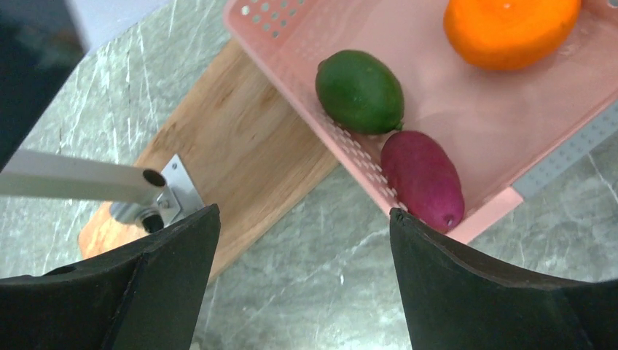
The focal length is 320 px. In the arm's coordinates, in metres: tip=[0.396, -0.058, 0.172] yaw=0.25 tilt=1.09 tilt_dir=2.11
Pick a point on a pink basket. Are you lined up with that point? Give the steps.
Pink basket: at (510, 138)
Going straight down, the gripper lands at: (394, 216)
Offset right in the picture ≈ 0.096 m
Offset up in the picture ≈ 0.060 m
Picture right, in the arm's axes = (cos(yaw), sin(yaw)) = (cos(0.25), sin(0.25)) = (0.969, 0.247)
Picture up, in the arm's axes = (-sin(yaw), cos(yaw)) = (-0.247, 0.969)
Move = offset right × picture right + offset up × picture up = 0.096 × (0.969, 0.247) + 0.060 × (-0.247, 0.969) = (0.078, 0.082) m
Target = tip + move = (0.396, -0.058) + (0.078, 0.082) = (0.474, 0.024) m
Length of the move = √(0.078² + 0.082²) = 0.113 m
Lined up (within 0.02 m)? 0.113 ≥ 0.02, so no
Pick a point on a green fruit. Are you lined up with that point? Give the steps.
Green fruit: at (359, 92)
Going straight down, the gripper lands at: (394, 216)
Offset right in the picture ≈ -0.009 m
Offset up in the picture ≈ 0.099 m
Picture right, in the arm's axes = (cos(yaw), sin(yaw)) = (cos(0.25), sin(0.25)) = (0.969, 0.247)
Picture up, in the arm's axes = (-sin(yaw), cos(yaw)) = (-0.247, 0.969)
Move = offset right × picture right + offset up × picture up = -0.009 × (0.969, 0.247) + 0.099 × (-0.247, 0.969) = (-0.033, 0.094) m
Target = tip + move = (0.396, -0.058) + (-0.033, 0.094) = (0.363, 0.036) m
Length of the move = √((-0.033)² + 0.094²) = 0.100 m
Lined up (within 0.02 m)? 0.100 ≥ 0.02, so no
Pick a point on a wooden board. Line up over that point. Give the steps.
Wooden board: at (240, 138)
Going straight down, the gripper lands at: (394, 216)
Offset right in the picture ≈ -0.174 m
Offset up in the picture ≈ 0.090 m
Picture right, in the arm's axes = (cos(yaw), sin(yaw)) = (cos(0.25), sin(0.25)) = (0.969, 0.247)
Picture up, in the arm's axes = (-sin(yaw), cos(yaw)) = (-0.247, 0.969)
Move = offset right × picture right + offset up × picture up = -0.174 × (0.969, 0.247) + 0.090 × (-0.247, 0.969) = (-0.191, 0.044) m
Target = tip + move = (0.396, -0.058) + (-0.191, 0.044) = (0.205, -0.014) m
Length of the move = √((-0.191)² + 0.044²) = 0.196 m
Lined up to begin with (within 0.02 m)? 0.196 ≥ 0.02, so no
